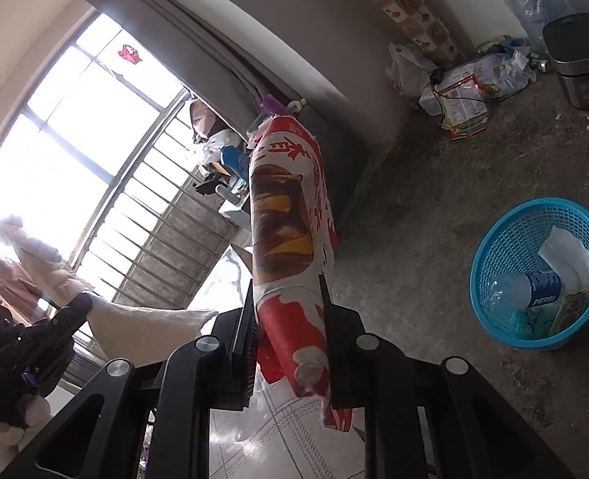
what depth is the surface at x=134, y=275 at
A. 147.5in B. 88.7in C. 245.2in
B
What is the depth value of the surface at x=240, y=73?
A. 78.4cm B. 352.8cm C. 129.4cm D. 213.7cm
C
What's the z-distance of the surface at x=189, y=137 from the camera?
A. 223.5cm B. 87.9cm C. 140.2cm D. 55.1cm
A
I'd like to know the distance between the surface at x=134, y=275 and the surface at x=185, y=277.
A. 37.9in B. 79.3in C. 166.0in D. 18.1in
D
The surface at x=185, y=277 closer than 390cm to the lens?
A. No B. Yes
B
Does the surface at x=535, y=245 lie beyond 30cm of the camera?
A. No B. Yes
B
